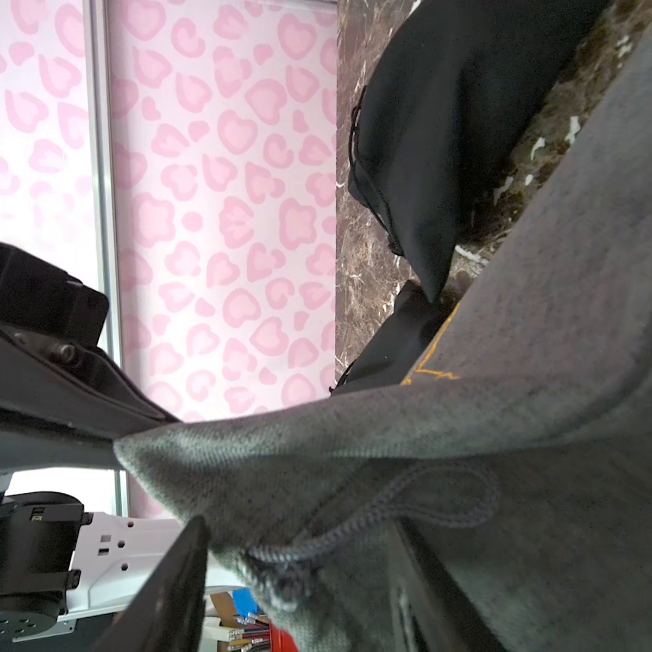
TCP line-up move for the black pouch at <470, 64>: 3.7 in to the right, 4.7 in up
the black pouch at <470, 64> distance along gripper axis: 7.0 in
